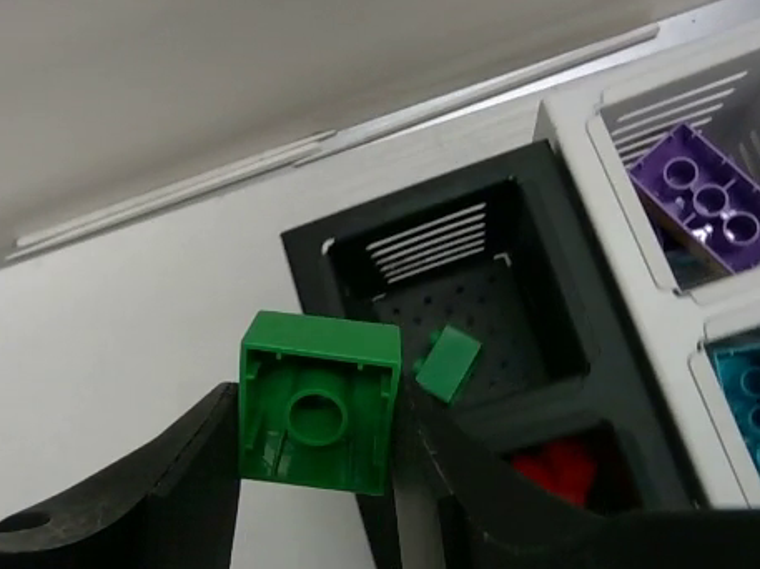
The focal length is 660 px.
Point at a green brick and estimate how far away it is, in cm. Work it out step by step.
Pixel: (321, 376)
Endpoints: (306, 484), (325, 319)
Apparent span = √((325 - 306)² + (484 - 319)²) = 166 px
Actual span ≈ 3.5 cm
Distance = focal length × actual span / apparent span = 660 × 3.5 / 166 = 13.9 cm
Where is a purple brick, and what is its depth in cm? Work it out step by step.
Pixel: (694, 190)
Endpoints: (681, 240), (741, 171)
Apparent span = √((741 - 681)² + (240 - 171)²) = 91 px
Actual span ≈ 3.5 cm
Distance = focal length × actual span / apparent span = 660 × 3.5 / 91 = 25.4 cm
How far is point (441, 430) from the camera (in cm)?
10.8
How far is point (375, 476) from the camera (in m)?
0.138
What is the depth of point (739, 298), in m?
0.215
